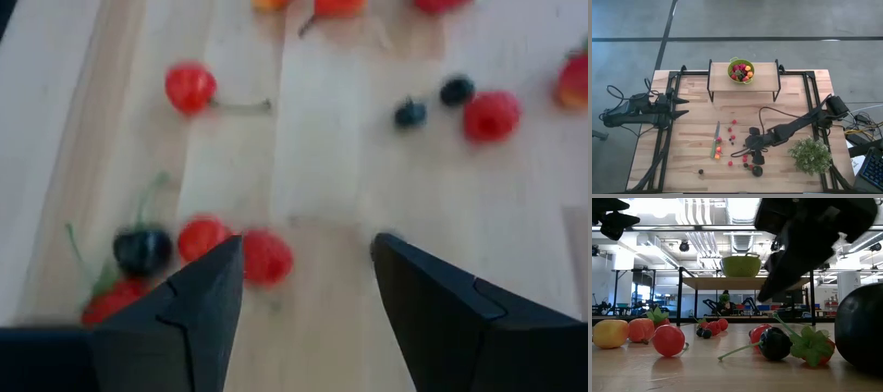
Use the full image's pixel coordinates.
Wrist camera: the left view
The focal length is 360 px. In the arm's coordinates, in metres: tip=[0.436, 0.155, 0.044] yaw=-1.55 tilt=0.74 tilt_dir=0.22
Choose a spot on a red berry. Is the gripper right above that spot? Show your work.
Red berry: at (266, 258)
Spot straight below the gripper: (327, 278)
Offset right in the picture ≈ -0.024 m
Offset up in the picture ≈ 0.006 m
Picture right, in the arm's axes = (cos(yaw), sin(yaw)) = (cos(-1.55), sin(-1.55)) = (0.021, -1.000)
Picture up, in the arm's axes = (-sin(yaw), cos(yaw)) = (1.000, 0.021)
Move = offset right × picture right + offset up × picture up = -0.024 × (0.021, -1.000) + 0.006 × (1.000, 0.021) = (0.005, 0.024) m
New position = tip + move = (0.436, 0.155) + (0.005, 0.024) = (0.441, 0.179) m
Distance to move = √(0.005² + 0.024²) = 0.025 m
Lined up (within 0.02 m)? 0.025 ≥ 0.02, so no
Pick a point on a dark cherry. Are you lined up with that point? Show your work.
Dark cherry: at (142, 250)
Spot straight below the gripper: (327, 278)
Offset right in the picture ≈ -0.078 m
Offset up in the picture ≈ 0.011 m
Picture right, in the arm's axes = (cos(yaw), sin(yaw)) = (cos(-1.55), sin(-1.55)) = (0.021, -1.000)
Picture up, in the arm's axes = (-sin(yaw), cos(yaw)) = (1.000, 0.021)
Move = offset right × picture right + offset up × picture up = -0.078 × (0.021, -1.000) + 0.011 × (1.000, 0.021) = (0.009, 0.078) m
New position = tip + move = (0.436, 0.155) + (0.009, 0.078) = (0.445, 0.233) m
Distance to move = √(0.009² + 0.078²) = 0.079 m
Lined up (within 0.02 m)? 0.079 ≥ 0.02, so no
